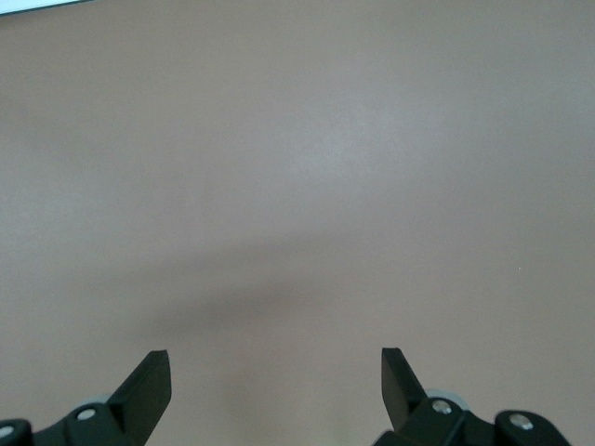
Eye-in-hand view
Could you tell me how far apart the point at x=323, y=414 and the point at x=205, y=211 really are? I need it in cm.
Estimated: 43.8 cm.
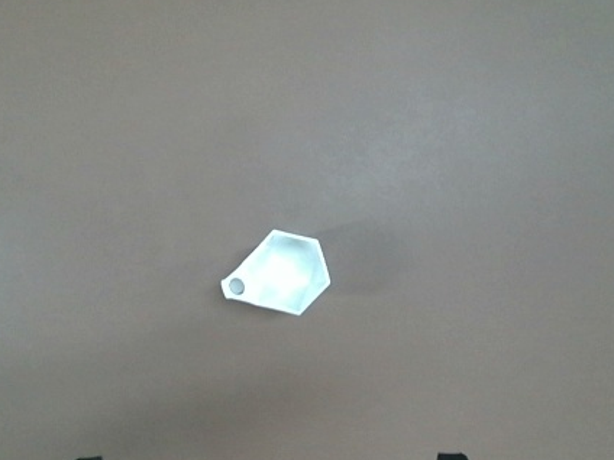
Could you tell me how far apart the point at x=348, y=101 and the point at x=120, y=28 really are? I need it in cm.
Estimated: 27.0 cm.
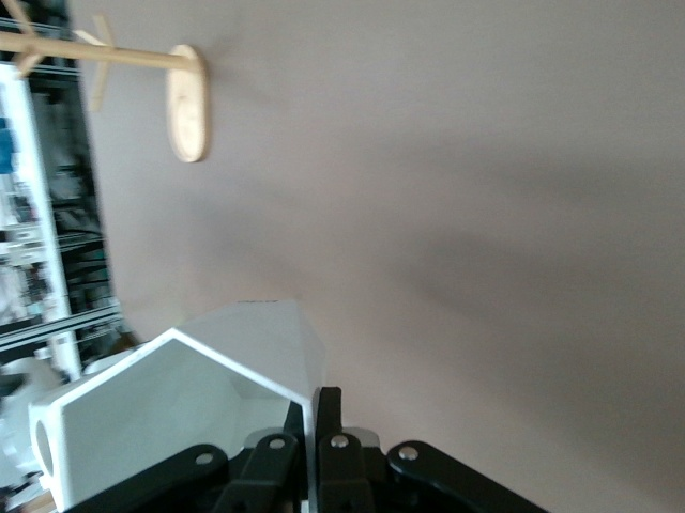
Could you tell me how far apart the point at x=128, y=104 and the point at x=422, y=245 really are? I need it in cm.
Estimated: 90.8 cm.
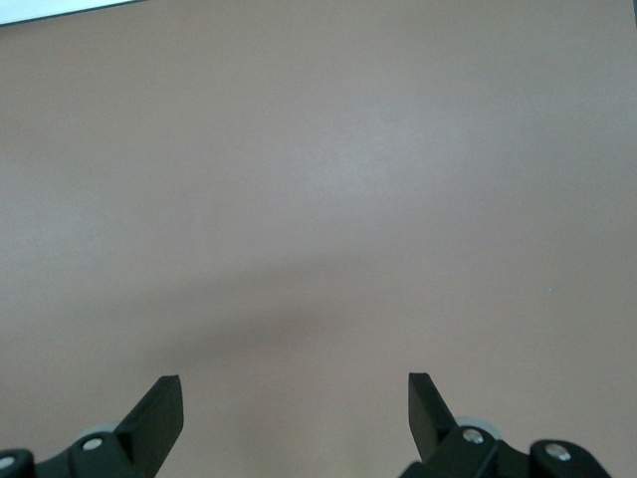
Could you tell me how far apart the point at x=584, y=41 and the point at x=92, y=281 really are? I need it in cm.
Estimated: 89.2 cm.
